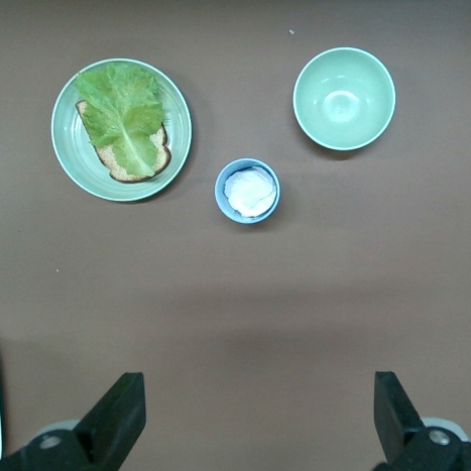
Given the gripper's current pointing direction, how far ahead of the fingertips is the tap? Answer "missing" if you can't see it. missing
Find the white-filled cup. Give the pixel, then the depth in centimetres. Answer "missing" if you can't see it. (247, 190), 52.9 cm
